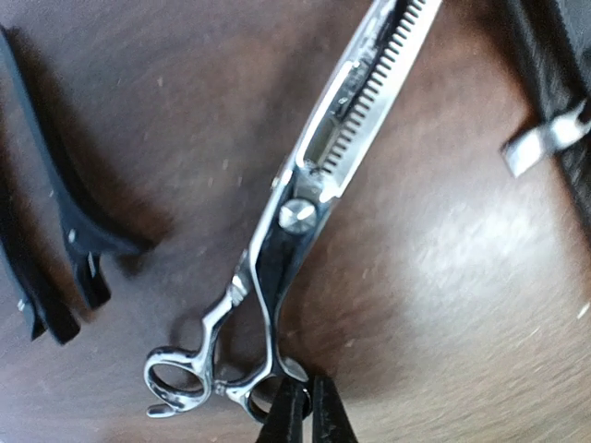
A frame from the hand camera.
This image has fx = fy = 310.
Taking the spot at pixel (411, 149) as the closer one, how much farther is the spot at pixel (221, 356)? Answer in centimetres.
The gap is 2.2 centimeters.

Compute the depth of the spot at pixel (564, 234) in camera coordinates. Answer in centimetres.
Maybe 7.3 centimeters.

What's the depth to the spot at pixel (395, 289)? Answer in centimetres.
Somewhere near 8.2 centimeters.

